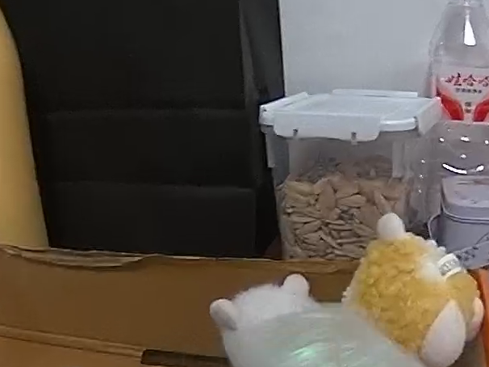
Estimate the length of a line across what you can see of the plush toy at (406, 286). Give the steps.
Actual size ≈ 5.7 cm
Opposite edges: (366, 249), (467, 341)
Size in the image = √((467 − 366)² + (341 − 249)²) = 137 px
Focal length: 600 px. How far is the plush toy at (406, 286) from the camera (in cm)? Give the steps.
Distance = focal length × actual size / size in the image = 600 × 5.7 / 137 = 25.0 cm
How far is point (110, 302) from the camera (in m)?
0.350
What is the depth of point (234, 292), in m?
0.327
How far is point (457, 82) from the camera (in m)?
0.471
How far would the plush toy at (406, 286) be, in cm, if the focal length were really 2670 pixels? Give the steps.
Distance = focal length × actual size / size in the image = 2670 × 5.7 / 137 = 111.1 cm
